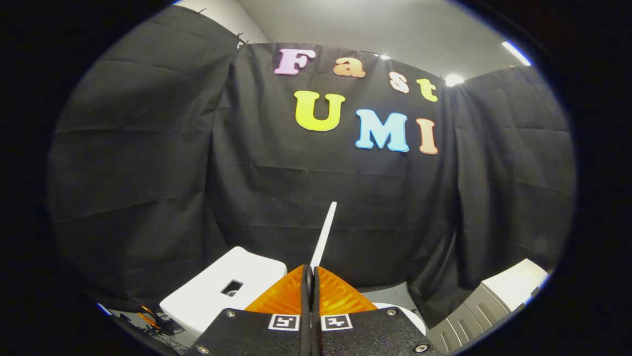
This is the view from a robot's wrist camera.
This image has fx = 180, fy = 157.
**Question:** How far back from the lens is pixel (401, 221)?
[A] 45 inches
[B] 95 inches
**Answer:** A

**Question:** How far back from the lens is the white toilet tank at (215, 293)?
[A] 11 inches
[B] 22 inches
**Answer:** A

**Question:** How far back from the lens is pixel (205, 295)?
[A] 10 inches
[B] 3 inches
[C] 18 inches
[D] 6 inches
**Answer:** A

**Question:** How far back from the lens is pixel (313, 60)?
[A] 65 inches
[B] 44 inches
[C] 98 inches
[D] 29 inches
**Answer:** B

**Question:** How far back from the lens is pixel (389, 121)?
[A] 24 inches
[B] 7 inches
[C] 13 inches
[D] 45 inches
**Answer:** D

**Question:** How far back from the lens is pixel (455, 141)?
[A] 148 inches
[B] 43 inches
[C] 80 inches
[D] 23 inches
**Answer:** B

